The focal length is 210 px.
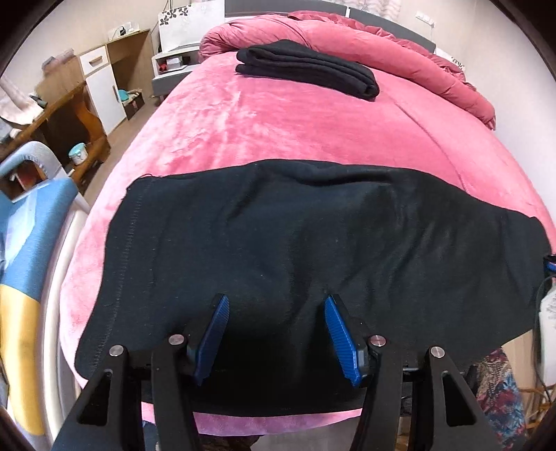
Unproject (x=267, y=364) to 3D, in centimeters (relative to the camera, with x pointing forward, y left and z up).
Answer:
(11.2, 0.6, -7.3)

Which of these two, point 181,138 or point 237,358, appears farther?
point 181,138

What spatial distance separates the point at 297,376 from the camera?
0.358ft

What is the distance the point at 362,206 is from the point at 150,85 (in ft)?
6.649

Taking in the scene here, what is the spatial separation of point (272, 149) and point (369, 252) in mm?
168

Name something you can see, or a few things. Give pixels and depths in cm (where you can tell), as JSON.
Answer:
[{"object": "wooden desk", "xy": [69, 104]}, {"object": "pink bed", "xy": [295, 121], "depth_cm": 27.5}, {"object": "rolled pink duvet", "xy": [382, 45]}, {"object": "folded black garment", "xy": [305, 69], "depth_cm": 33.4}]

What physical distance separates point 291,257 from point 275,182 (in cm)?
6.8

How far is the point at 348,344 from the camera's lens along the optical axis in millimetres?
74

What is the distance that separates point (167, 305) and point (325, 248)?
0.117 m

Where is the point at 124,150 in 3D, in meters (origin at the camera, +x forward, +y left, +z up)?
(0.958, 0.921, 0.555)

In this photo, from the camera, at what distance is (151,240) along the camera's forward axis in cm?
15.6

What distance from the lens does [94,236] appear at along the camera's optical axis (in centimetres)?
17.4

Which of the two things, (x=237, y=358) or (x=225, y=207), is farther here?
(x=225, y=207)

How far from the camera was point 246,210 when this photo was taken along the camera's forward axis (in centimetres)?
16.1

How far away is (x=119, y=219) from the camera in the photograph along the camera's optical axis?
0.542 ft

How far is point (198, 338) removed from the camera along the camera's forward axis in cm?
7.3

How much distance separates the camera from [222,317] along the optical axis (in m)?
0.101

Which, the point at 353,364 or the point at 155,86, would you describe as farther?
the point at 155,86
